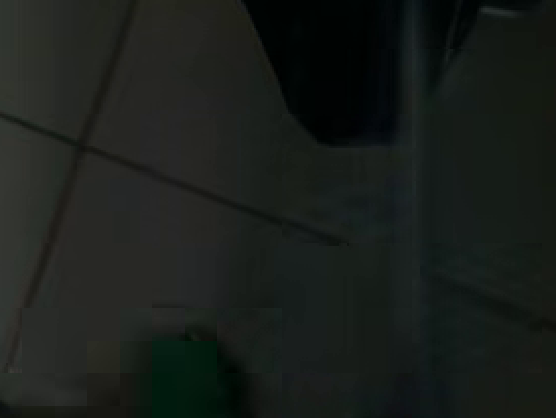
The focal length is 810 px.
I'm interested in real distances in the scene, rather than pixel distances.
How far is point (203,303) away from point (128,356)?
About 0.082 m
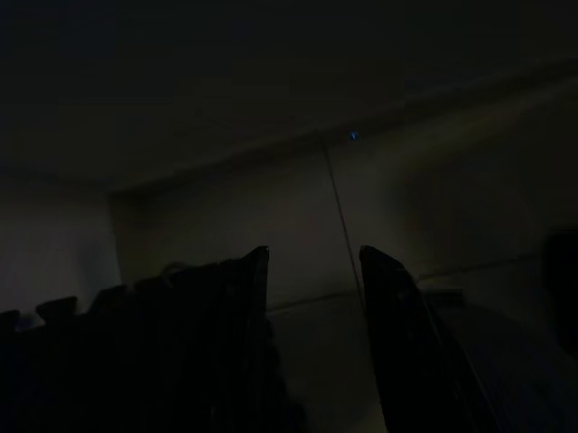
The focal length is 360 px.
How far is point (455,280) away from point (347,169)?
About 0.259 m
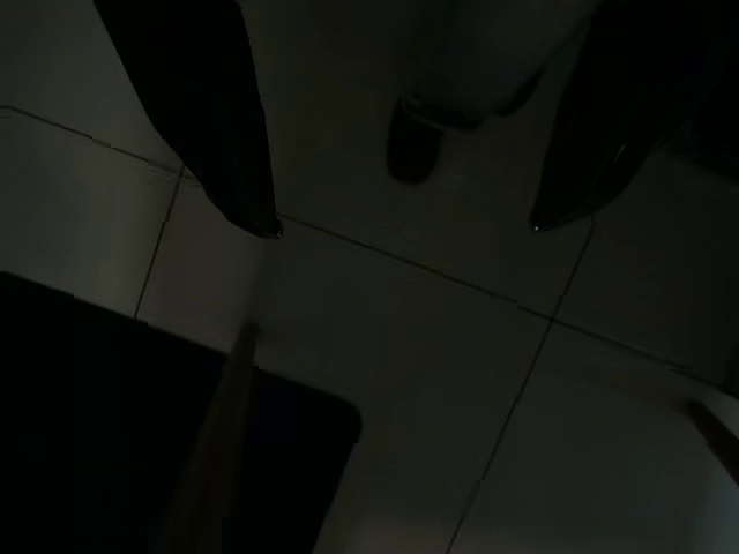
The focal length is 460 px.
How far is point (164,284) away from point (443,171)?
About 0.462 m
